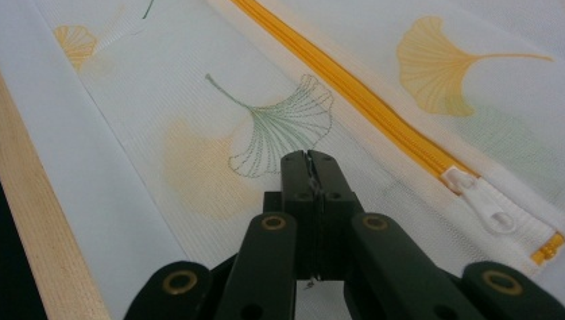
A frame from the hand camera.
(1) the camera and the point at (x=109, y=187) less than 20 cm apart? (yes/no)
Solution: Yes.
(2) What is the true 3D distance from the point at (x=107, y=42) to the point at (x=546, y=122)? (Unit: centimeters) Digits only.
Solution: 21.6
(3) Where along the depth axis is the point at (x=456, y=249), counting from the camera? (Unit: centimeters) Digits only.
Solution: 8.8
